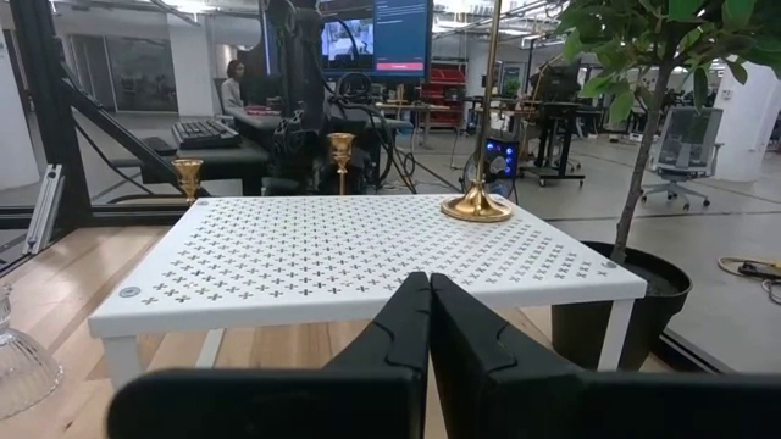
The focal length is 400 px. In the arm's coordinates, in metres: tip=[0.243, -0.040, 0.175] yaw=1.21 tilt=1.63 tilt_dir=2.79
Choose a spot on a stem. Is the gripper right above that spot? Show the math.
Stem: pixel (665, 71)
Going straight down, the gripper lands: below the picture
Error right in the picture ≈ 0.210 m
Error up in the picture ≈ 0.246 m
Picture right, in the arm's axes = (cos(yaw), sin(yaw)) = (cos(1.21), sin(1.21)) = (0.353, 0.936)
Picture up, in the arm's axes = (-sin(yaw), cos(yaw)) = (-0.936, 0.353)
Move = error right × picture right + error up × picture up = 0.210 × (0.353, 0.936) + 0.246 × (-0.936, 0.353) = (-0.156, 0.283) m
New position = tip + move = (0.243, -0.040) + (-0.156, 0.283) = (0.087, 0.243) m
Distance to move = √((-0.156)² + 0.283²) = 0.323 m
Lined up (within 0.02 m)? 0.323 ≥ 0.02, so no
